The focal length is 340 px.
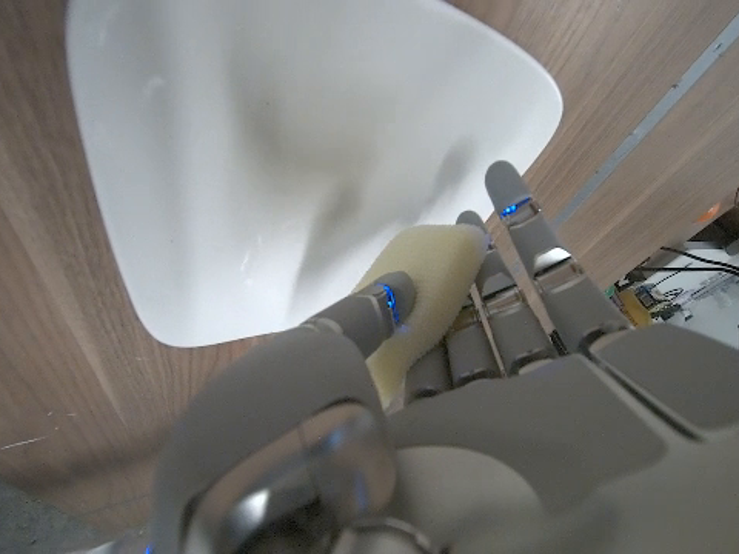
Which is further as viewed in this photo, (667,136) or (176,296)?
(667,136)

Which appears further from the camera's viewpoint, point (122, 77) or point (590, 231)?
point (590, 231)

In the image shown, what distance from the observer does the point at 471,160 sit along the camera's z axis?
18.5cm

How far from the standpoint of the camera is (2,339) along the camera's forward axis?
0.703 ft

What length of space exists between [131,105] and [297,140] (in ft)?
0.195

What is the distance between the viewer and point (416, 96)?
0.505 feet

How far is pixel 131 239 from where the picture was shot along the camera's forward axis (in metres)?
0.162

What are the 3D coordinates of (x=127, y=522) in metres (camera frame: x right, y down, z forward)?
(-0.445, 0.419, 0.652)

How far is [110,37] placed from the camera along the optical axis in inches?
4.35

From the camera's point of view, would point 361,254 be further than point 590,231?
No

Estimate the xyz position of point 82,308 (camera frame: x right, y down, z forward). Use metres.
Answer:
(-0.167, 0.018, 0.214)

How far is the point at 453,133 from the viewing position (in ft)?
0.560

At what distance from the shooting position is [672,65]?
0.201 metres

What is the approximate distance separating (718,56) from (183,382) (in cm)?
45.9

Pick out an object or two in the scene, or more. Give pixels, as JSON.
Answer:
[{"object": "sponge", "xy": [419, 300]}]

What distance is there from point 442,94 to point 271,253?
118 mm

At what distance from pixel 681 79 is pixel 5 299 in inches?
16.29

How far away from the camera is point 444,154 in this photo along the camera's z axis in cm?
17.9
